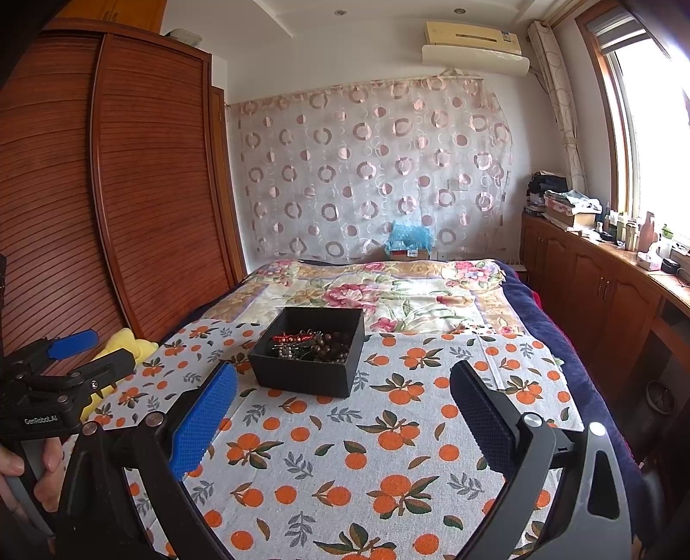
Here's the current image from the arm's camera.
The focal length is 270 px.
What's farther from the viewpoint: pixel column 426, row 125 or pixel column 318, row 483?
Pixel column 426, row 125
please estimate depth for pixel column 509, row 311
About 0.894 m
Which of these is closer to the viewer: pixel column 434, row 459 or pixel column 282, row 228?
Pixel column 434, row 459
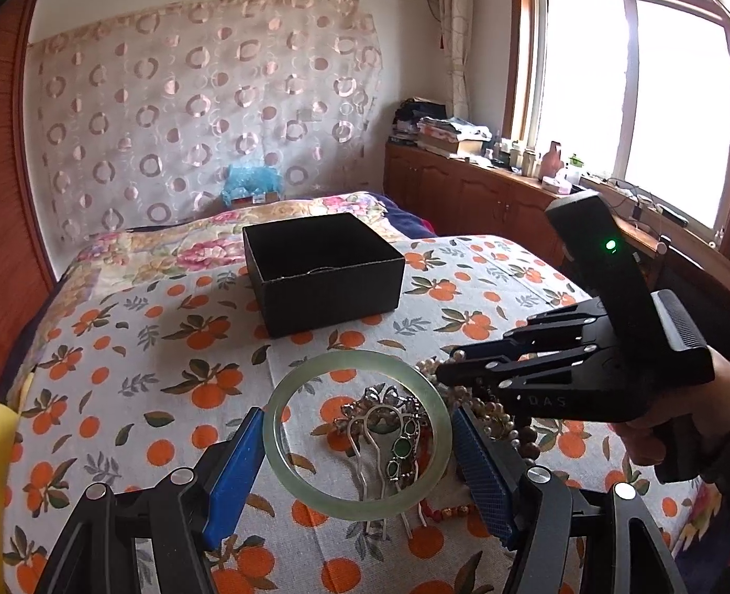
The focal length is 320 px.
What's farther from the viewpoint: pixel column 515, row 473 or pixel column 423, row 119?
Pixel column 423, row 119
please estimate depth for pixel column 271, row 150
About 1.889 m
Which of these is closer to the viewer: pixel column 113, row 242 or pixel column 610, row 386?
Pixel column 610, row 386
